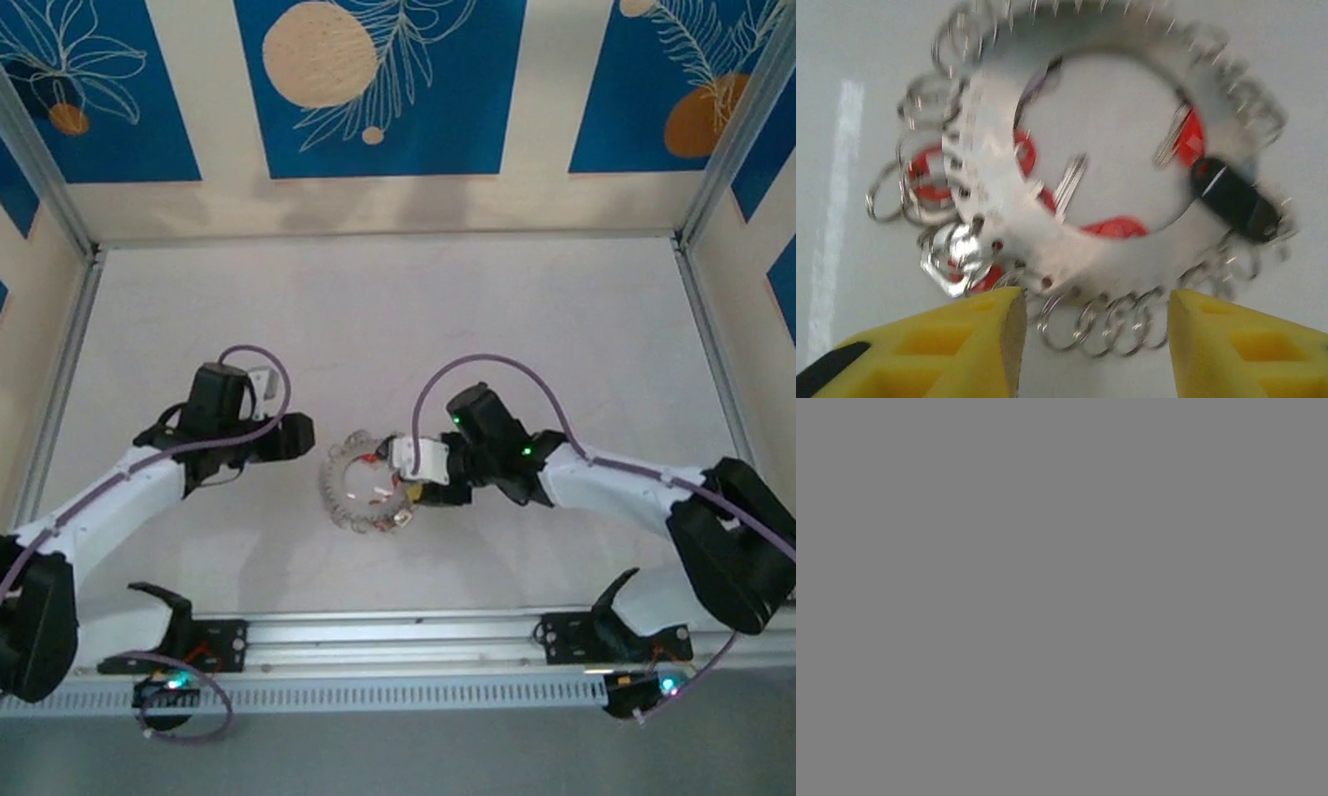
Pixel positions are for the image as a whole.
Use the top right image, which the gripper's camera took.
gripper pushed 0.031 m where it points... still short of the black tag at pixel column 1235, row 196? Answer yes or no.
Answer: Yes
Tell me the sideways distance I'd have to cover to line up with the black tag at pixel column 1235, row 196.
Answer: Right: 0.060 m
